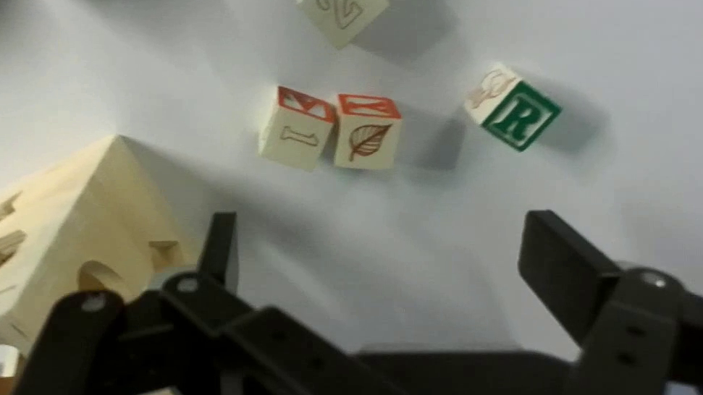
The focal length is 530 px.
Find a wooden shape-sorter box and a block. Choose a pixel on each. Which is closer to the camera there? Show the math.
Wooden shape-sorter box: at (77, 232), depth ≈ 22.2 cm
Block: at (511, 109), depth ≈ 26.2 cm
Compare the depths: 22.2 < 26.2
Closer to the camera: wooden shape-sorter box
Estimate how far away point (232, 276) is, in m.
0.140
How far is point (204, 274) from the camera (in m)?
0.122
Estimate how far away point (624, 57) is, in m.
0.281
